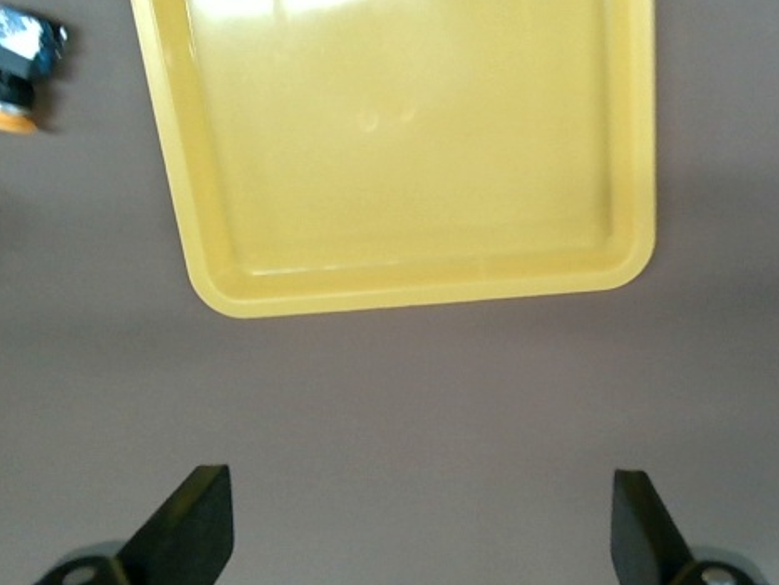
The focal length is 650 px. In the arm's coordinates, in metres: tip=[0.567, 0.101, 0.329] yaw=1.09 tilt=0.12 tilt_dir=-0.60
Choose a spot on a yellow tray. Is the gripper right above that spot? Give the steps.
Yellow tray: at (402, 89)
Spot straight below the gripper: (458, 223)
Gap right in the image ≈ -0.039 m
Gap up in the image ≈ 0.098 m
Image right, in the arm's axes = (cos(yaw), sin(yaw)) = (cos(1.09), sin(1.09)) = (0.462, 0.887)
Image up, in the arm's axes = (-sin(yaw), cos(yaw)) = (-0.887, 0.462)
Move = gap right × image right + gap up × image up = -0.039 × (0.462, 0.887) + 0.098 × (-0.887, 0.462) = (-0.105, 0.011) m
Goal = tip + move = (0.567, 0.101) + (-0.105, 0.011) = (0.462, 0.112) m
Distance to move = √((-0.105)² + 0.011²) = 0.106 m
Lined up (within 0.02 m)? 0.106 ≥ 0.02, so no
